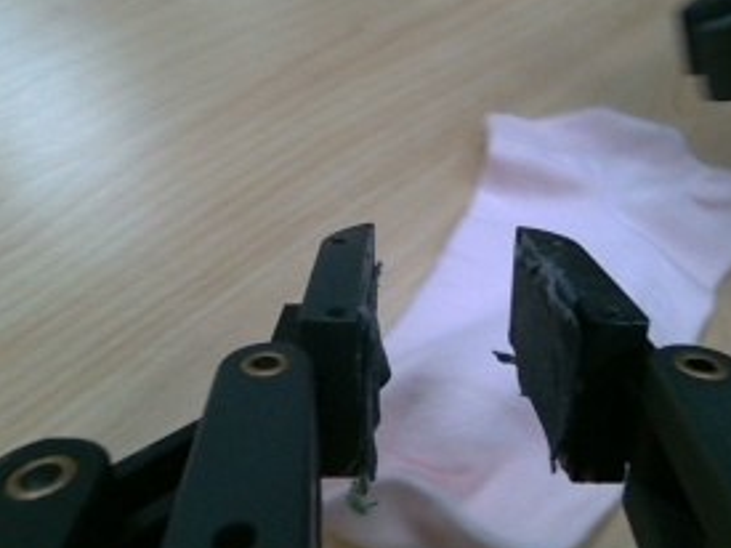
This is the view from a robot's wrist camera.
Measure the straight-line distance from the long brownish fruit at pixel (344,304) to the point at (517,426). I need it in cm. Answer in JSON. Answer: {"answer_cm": null}
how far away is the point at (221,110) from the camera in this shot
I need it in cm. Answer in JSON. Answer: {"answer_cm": 21.6}
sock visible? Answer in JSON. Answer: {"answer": true}
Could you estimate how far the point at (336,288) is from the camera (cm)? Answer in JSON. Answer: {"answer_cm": 8.5}
